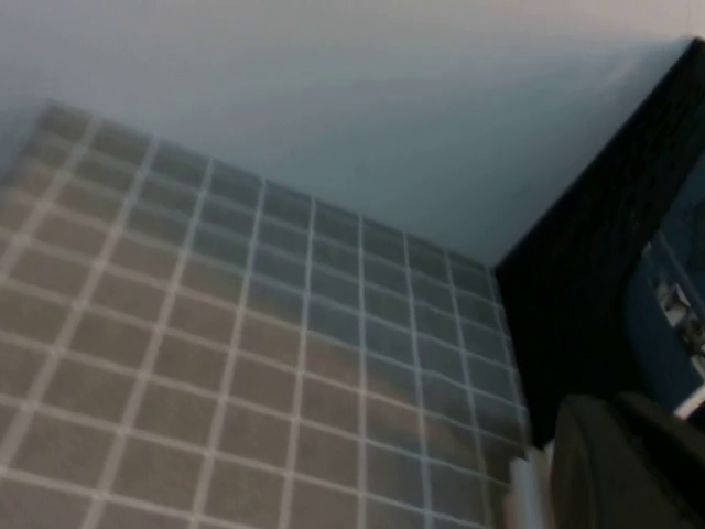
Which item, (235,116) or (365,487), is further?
(235,116)

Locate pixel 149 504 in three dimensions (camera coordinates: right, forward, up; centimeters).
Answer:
(-10.1, 34.2, -11.8)

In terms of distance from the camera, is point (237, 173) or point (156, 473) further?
point (237, 173)

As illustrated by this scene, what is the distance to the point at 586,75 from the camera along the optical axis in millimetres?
557

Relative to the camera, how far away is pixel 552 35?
535 millimetres

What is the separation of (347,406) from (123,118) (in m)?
0.32

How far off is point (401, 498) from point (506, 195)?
32.5 cm

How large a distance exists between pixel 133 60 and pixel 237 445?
328 mm

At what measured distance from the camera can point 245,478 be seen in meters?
0.38

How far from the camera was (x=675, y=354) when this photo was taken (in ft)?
1.45

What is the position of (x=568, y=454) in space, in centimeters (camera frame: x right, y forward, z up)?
(3.4, 10.3, -2.8)

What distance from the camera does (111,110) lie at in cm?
56.7

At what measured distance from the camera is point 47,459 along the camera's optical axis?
334mm

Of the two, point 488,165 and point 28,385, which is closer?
point 28,385

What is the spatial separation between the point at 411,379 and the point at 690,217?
0.746ft

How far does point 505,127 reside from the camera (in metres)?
0.59

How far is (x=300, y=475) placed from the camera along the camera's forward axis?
1.305ft

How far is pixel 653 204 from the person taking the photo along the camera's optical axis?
1.660 feet

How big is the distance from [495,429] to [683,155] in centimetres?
24.7

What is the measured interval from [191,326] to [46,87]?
0.26 meters

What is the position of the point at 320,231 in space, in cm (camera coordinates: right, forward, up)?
(-2.5, 59.6, 3.7)
